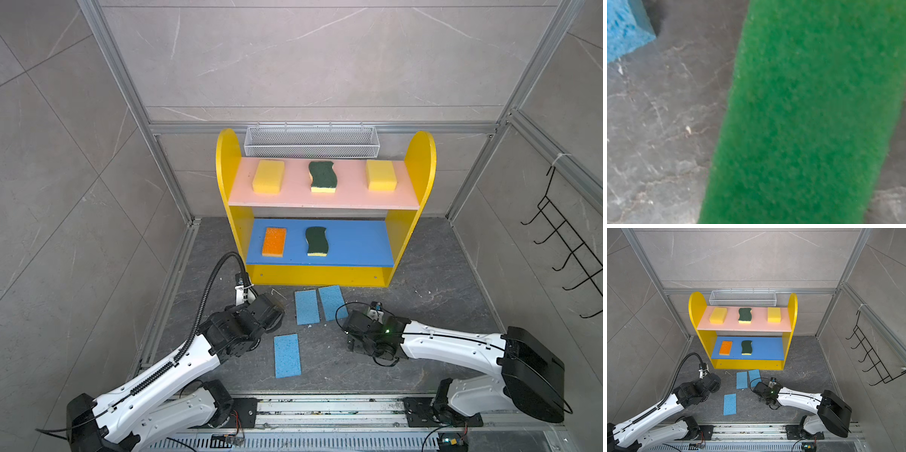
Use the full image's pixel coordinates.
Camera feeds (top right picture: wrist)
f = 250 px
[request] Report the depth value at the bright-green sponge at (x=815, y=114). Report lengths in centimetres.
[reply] Close to 10 centimetres.
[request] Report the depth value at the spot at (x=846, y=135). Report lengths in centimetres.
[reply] Close to 10 centimetres.
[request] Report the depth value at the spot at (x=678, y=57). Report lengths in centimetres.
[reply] Close to 13 centimetres.
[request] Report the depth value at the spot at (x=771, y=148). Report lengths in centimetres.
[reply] Close to 10 centimetres.
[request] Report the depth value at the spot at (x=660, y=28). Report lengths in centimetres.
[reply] Close to 13 centimetres.
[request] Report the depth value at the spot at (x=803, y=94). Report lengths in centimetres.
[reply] Close to 10 centimetres.
